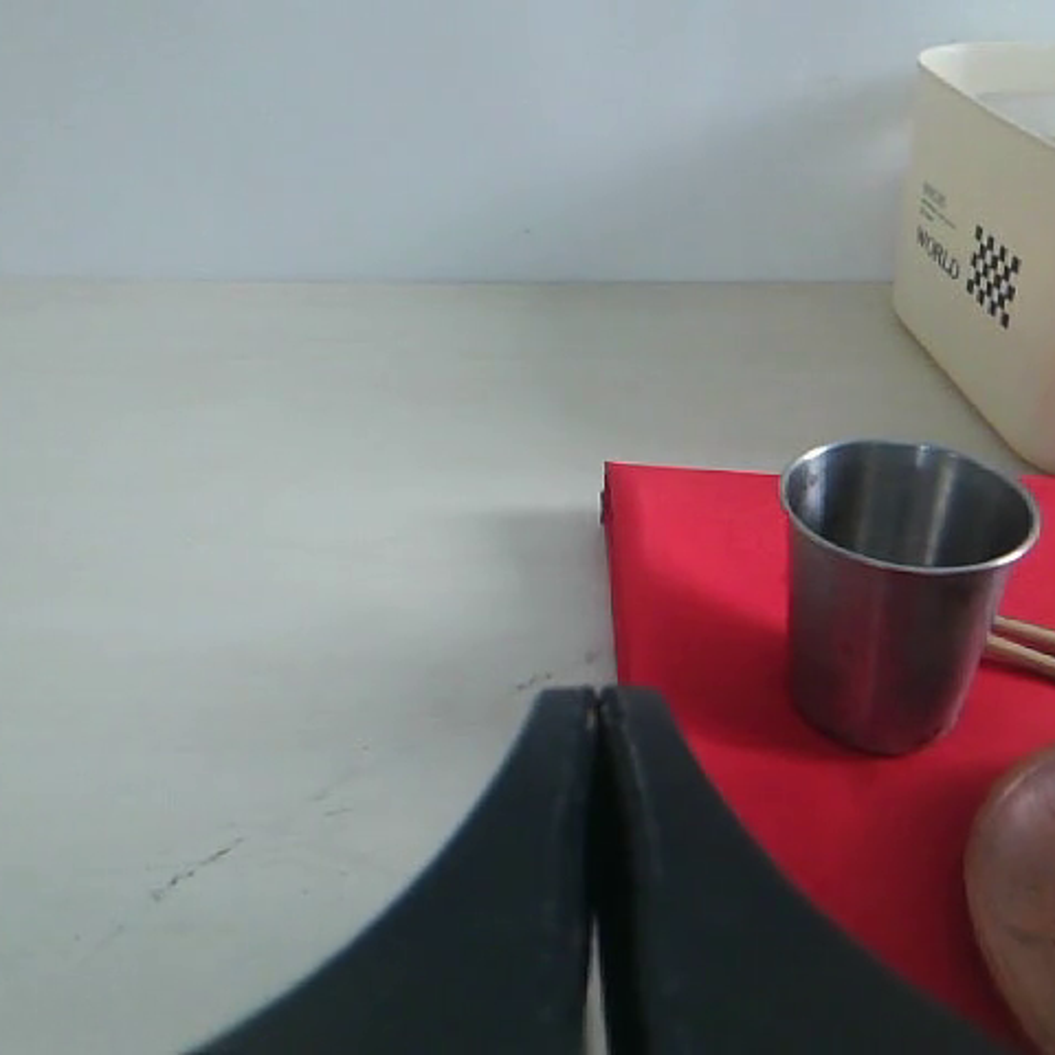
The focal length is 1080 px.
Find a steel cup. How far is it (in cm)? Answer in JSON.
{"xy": [908, 583], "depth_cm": 30.1}
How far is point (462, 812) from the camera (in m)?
0.327
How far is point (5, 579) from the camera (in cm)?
42.2
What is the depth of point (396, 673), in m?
0.377
